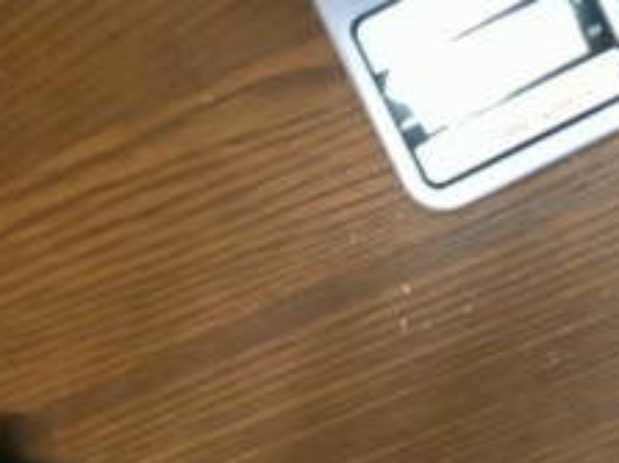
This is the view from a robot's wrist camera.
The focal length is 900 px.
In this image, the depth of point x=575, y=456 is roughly 0.263 m.
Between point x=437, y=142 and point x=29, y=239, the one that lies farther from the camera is point x=29, y=239.
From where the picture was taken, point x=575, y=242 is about 0.263 m away.
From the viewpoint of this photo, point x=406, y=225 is 0.277 m away.
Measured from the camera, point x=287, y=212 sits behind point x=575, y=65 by 0.040 m.
